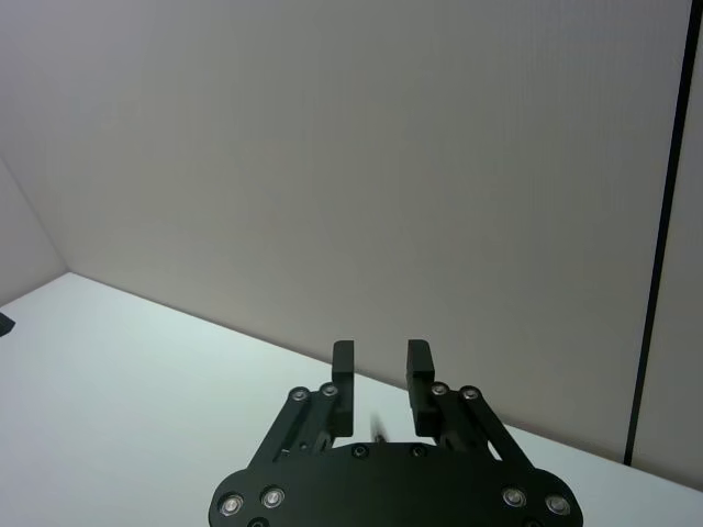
Query: Distance from camera: which is greater, the spot at pixel (431,412) or the spot at pixel (144,439)?
Result: spot at pixel (144,439)
Query: Estimate how far from the lens the spot at pixel (283,310) is. I need it in centimetres. Just the number.
Result: 49
Query: Of the spot at pixel (642,187) and the spot at pixel (19,41), which has the smaller depth?
Result: spot at pixel (642,187)
